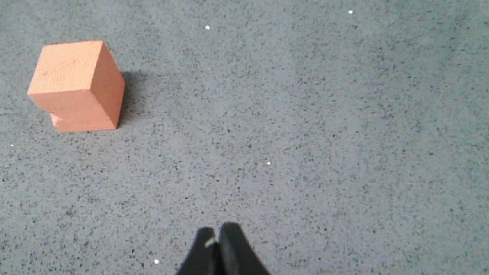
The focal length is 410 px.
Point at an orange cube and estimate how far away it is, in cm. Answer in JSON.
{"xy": [78, 81], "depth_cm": 36.2}
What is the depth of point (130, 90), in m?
0.431
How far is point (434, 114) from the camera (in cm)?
36.0
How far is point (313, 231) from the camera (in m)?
0.320
